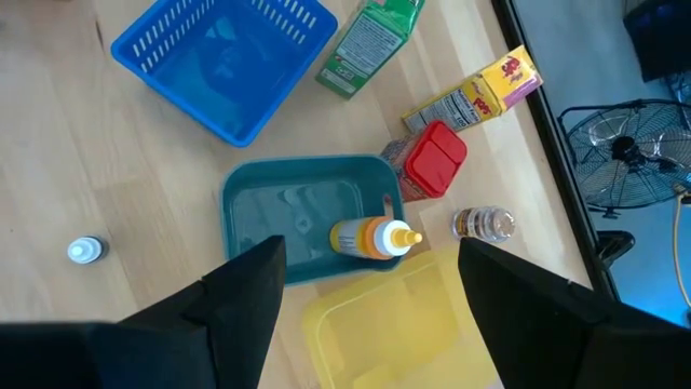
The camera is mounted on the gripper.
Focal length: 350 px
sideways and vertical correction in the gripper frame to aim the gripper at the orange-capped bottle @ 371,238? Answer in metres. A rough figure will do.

0.01 m right, then 0.07 m down

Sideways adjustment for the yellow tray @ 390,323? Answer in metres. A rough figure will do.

0.04 m right

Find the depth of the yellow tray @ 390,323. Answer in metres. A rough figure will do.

0.36 m

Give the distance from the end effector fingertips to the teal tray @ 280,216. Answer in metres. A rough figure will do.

0.23 m

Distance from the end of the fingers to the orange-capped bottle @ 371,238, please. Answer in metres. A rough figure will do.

0.17 m

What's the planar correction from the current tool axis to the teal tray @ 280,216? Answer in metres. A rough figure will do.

0.07 m left, then 0.08 m down

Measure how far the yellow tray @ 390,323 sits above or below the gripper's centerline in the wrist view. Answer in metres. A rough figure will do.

0.20 m down

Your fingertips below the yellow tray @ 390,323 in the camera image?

no

